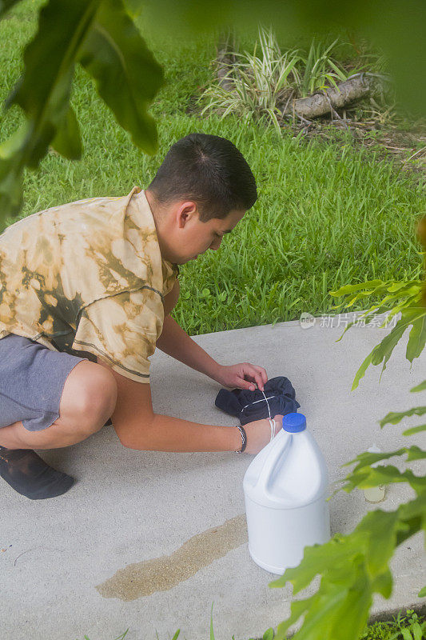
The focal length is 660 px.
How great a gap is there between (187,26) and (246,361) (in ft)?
7.04

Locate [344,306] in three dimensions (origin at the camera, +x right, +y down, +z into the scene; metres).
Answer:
(0.53, -0.05, 2.68)

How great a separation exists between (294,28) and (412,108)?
58 mm

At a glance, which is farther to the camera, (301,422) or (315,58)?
(301,422)

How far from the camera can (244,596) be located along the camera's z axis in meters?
1.47

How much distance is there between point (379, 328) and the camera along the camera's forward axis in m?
2.58

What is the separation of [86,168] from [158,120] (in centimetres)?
60

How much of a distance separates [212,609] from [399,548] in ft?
1.56

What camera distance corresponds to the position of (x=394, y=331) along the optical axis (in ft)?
3.94

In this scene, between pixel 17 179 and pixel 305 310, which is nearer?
pixel 17 179

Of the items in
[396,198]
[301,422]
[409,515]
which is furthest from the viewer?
[396,198]

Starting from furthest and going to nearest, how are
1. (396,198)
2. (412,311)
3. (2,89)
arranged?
(2,89) > (396,198) > (412,311)

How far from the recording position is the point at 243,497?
1783mm

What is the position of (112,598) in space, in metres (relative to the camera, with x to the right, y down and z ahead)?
(-0.23, 0.63, 1.49)

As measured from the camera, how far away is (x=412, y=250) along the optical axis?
315 cm

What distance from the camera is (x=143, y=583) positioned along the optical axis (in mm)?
1524

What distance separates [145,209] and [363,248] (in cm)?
169

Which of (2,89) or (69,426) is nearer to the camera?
(69,426)

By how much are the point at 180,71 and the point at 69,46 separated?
0.75m

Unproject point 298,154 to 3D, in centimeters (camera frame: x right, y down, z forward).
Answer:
(52, -100, 400)

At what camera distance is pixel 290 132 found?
4062 mm

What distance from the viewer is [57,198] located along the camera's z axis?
375 cm

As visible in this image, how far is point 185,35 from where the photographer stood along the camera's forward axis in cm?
29
